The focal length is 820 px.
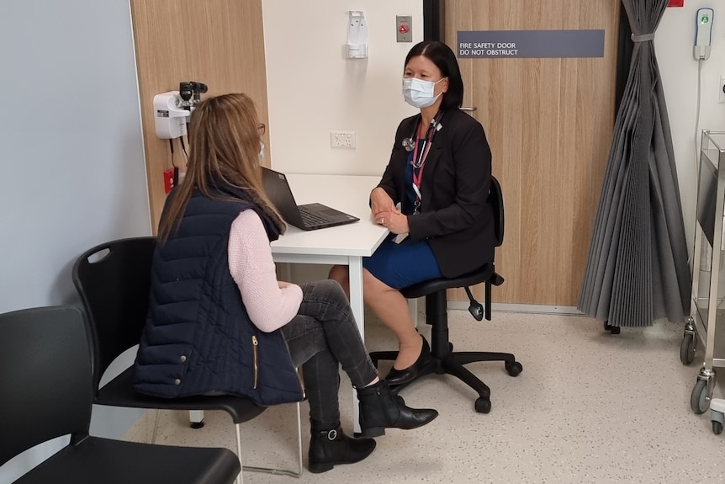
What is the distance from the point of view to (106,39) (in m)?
2.44

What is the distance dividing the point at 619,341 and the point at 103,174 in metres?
2.26

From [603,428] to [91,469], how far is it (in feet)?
5.72

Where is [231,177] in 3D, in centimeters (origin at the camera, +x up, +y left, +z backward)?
(17, 34, -213)

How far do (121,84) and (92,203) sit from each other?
40 centimetres

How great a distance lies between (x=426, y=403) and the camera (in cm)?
304

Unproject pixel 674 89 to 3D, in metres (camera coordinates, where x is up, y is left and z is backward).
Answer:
(0.64, -1.32, -3.45)

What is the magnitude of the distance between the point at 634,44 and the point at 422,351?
60.7 inches

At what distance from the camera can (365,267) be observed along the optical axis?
2.96m

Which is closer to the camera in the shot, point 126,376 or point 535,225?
point 126,376

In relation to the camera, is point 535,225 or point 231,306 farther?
point 535,225

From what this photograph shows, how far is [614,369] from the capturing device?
326 centimetres

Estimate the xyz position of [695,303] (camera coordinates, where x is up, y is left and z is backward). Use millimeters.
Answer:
(-257, -1390, -3412)

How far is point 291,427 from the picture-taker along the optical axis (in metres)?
2.88

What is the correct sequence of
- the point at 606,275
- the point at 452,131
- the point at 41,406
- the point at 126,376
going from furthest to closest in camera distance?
the point at 606,275 → the point at 452,131 → the point at 126,376 → the point at 41,406

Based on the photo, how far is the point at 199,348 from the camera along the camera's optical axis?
6.81 feet

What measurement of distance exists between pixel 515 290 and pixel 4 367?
2601mm

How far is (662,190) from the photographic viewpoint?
3.39 m

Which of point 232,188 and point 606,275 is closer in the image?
point 232,188

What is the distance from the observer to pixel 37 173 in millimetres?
2129

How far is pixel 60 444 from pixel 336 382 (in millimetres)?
819

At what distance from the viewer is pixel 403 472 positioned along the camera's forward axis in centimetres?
258

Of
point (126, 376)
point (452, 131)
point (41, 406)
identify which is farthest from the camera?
point (452, 131)
